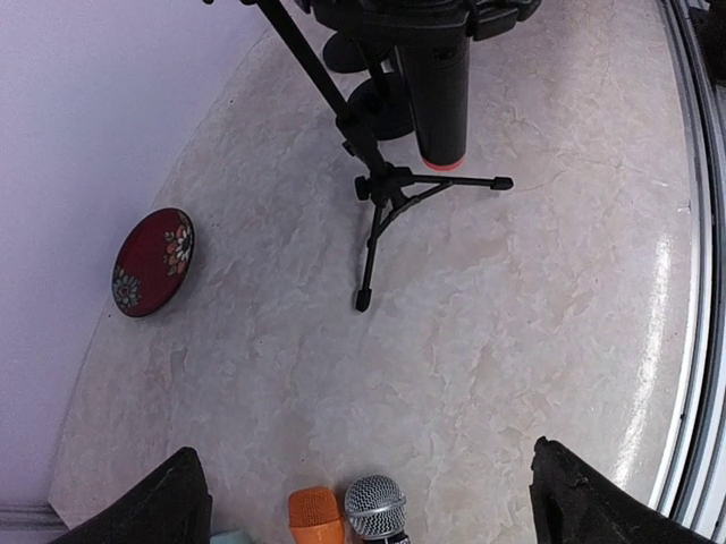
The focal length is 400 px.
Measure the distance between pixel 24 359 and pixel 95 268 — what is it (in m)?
0.173

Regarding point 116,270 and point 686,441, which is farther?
point 116,270

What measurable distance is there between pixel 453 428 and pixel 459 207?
0.215 m

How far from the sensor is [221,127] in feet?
1.894

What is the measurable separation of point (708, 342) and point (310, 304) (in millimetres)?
403

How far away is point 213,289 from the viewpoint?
45.6cm

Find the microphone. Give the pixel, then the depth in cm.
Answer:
(376,500), 27.6 cm

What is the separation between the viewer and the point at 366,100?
1.559 ft

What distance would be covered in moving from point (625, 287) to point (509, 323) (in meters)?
0.118

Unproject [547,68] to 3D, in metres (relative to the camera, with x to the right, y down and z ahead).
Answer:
(0.236, -0.263, 0.434)

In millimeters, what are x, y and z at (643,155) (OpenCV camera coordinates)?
(306, -128, 352)

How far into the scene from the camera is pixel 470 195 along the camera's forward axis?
1.310ft

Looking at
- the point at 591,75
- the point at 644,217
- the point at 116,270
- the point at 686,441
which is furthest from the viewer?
the point at 116,270

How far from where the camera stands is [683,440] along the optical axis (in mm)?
250

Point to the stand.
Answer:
[380,202]

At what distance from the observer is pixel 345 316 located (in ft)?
1.284

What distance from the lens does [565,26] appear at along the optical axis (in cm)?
45.5

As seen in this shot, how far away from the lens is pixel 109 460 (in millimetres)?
414

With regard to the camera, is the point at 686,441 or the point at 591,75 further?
the point at 591,75
